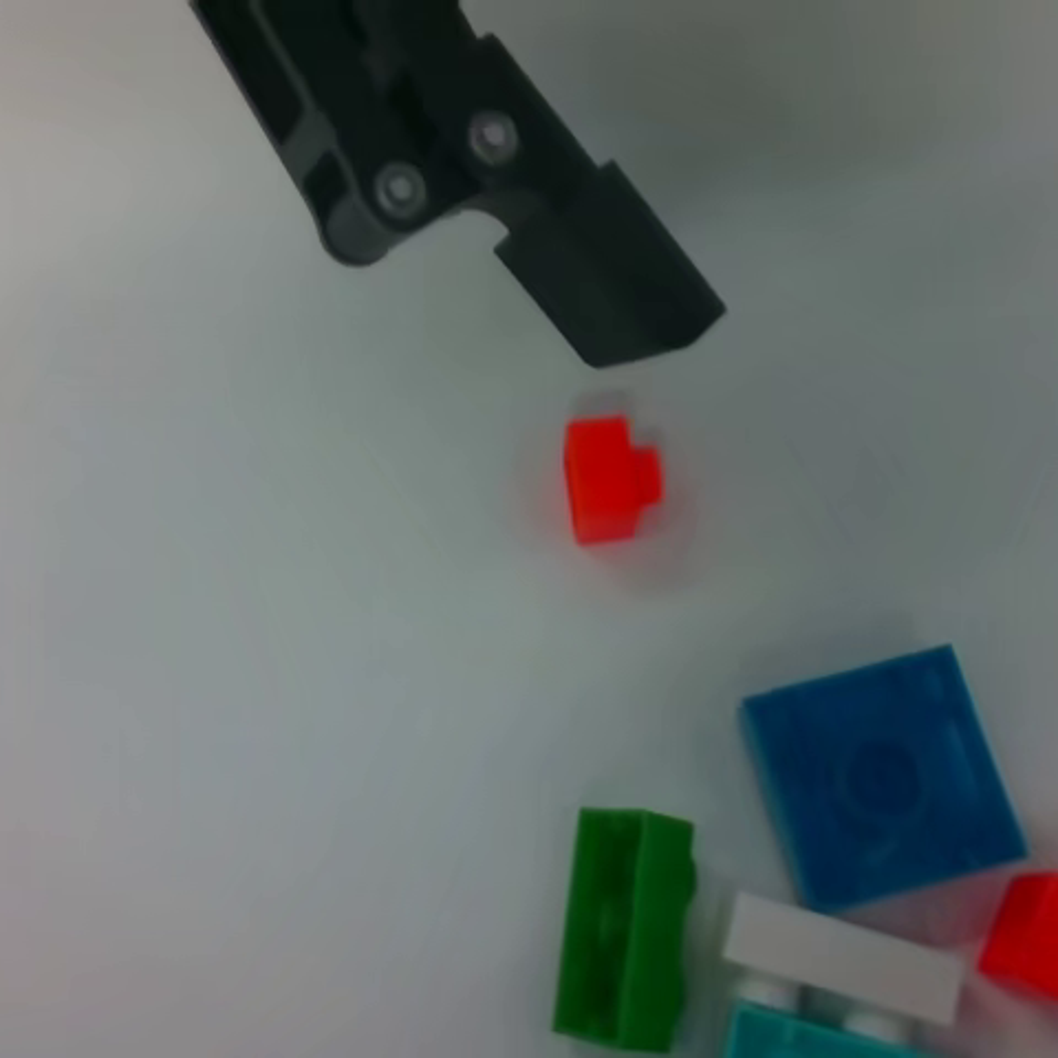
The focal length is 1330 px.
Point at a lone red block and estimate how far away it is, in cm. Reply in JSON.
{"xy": [611, 477], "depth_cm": 20.1}
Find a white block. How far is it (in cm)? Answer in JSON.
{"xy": [843, 959], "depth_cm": 18.1}
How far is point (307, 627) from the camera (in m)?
0.21
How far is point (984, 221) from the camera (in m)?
0.23
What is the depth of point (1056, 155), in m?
0.23
